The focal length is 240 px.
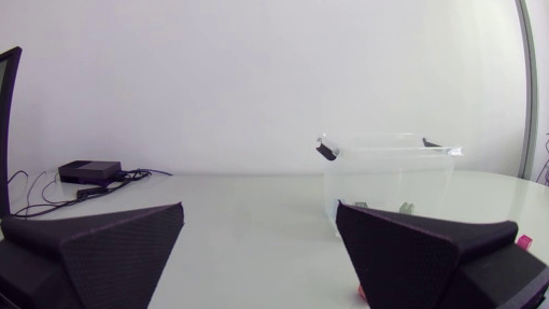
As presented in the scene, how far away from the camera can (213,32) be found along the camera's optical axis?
708 mm

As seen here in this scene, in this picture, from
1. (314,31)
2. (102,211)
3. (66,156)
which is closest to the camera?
(102,211)

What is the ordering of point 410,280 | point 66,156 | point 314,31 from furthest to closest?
point 66,156 → point 314,31 → point 410,280

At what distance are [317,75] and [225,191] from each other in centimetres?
45.9

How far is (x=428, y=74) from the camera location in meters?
0.763

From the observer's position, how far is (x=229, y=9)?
0.691 metres

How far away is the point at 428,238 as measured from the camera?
0.164 feet

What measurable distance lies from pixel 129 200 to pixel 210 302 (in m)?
0.429

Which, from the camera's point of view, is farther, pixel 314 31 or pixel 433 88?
pixel 433 88

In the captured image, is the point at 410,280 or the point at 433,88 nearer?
the point at 410,280

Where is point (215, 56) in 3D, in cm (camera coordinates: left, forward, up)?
(18.7, 72.6, 31.6)

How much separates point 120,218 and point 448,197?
29.89 inches

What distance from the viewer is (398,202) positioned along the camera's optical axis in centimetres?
41.0

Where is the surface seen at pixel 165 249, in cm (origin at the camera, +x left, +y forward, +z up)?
(4.1, 8.2, -3.7)

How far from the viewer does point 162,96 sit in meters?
0.745

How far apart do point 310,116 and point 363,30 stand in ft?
1.183

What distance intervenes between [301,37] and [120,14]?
680mm

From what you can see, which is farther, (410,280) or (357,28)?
(357,28)

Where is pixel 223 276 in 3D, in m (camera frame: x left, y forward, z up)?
(0.074, 0.329, -0.184)

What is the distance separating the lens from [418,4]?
2.294 feet

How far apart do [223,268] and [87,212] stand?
0.402m

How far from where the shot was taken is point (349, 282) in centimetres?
31.1

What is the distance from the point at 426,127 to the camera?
2.646 feet
